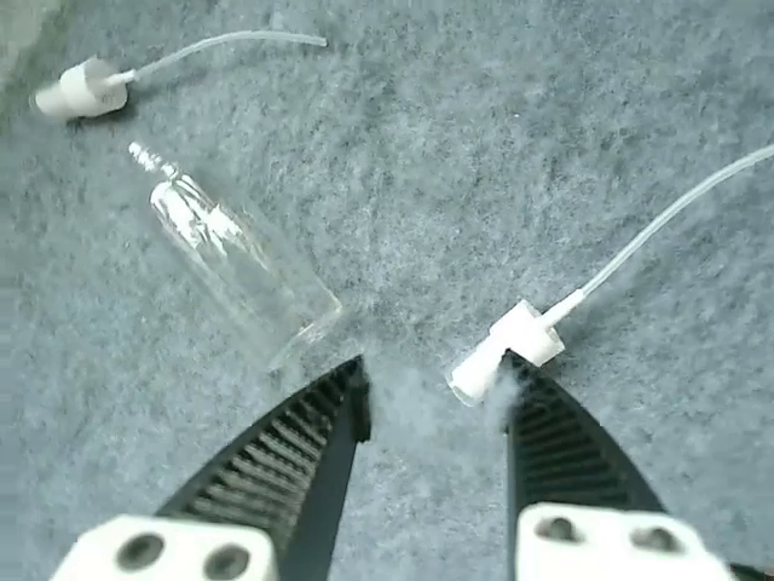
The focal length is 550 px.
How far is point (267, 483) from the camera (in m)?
0.091
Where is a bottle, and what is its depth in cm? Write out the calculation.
Location: (281, 308)
Edge pixels: (171, 163), (308, 345)
Apparent span = sqrt((308 - 171)^2 + (345 - 163)^2) = 228 px
Real span: about 10.5 cm
Depth = focal length * real span / apparent span = 550 * 10.5 / 228 = 25.3 cm
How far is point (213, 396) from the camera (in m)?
0.254
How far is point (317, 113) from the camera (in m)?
0.229
